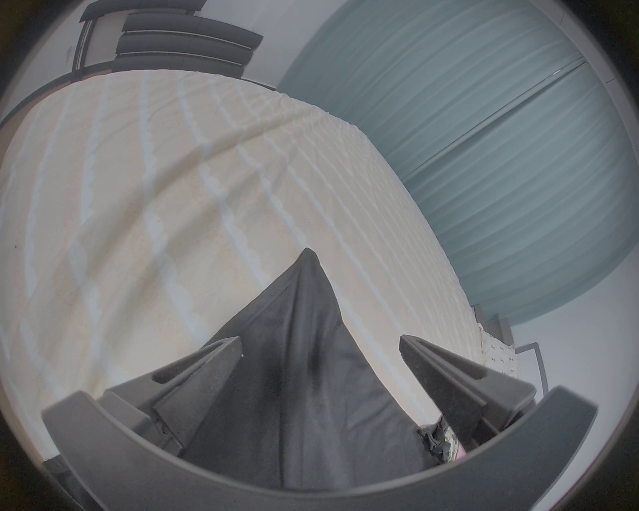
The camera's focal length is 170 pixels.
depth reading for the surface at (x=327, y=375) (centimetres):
15.9
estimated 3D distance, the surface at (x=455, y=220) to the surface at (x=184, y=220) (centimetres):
149.5
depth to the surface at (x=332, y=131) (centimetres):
55.7
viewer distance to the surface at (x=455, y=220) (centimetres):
107.0
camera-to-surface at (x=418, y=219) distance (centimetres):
77.9
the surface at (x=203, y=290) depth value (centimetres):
13.1
